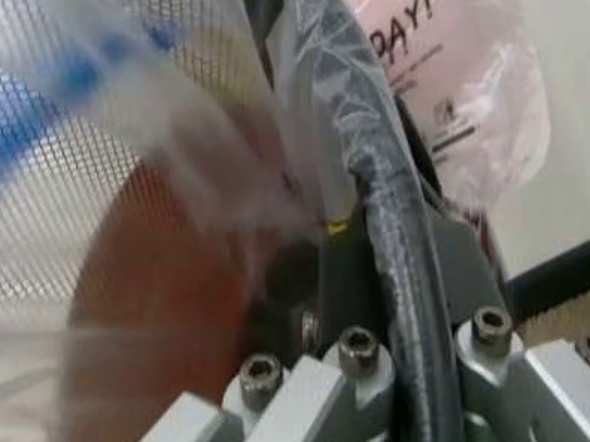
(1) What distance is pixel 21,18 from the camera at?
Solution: 0.162m.
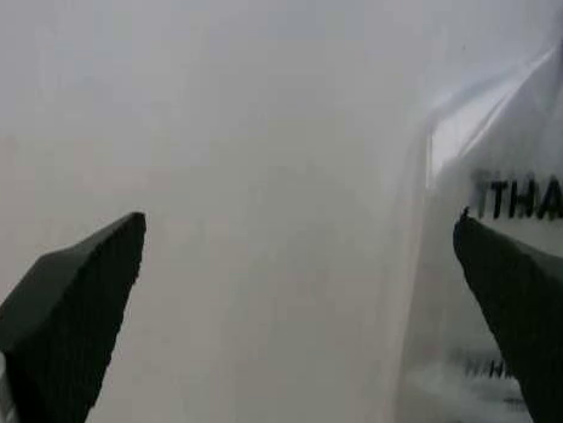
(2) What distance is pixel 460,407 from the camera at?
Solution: 0.428m.
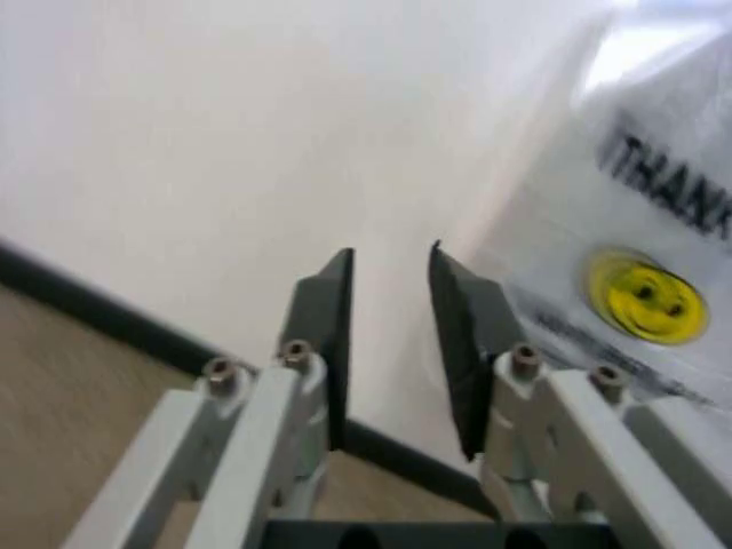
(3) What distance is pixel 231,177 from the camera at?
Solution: 0.379m.
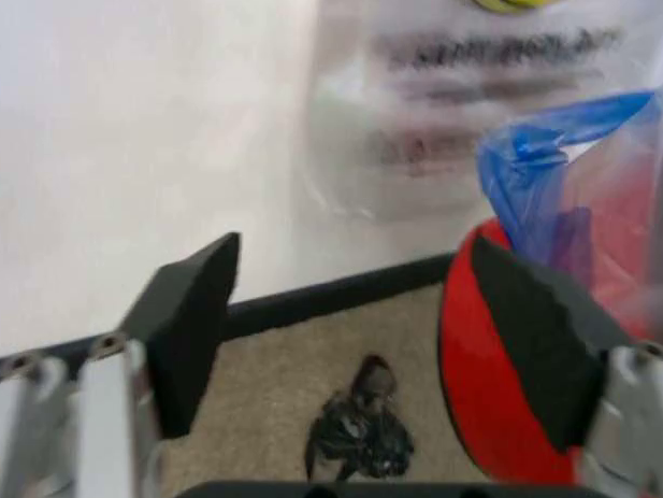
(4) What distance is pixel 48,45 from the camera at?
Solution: 0.229m.
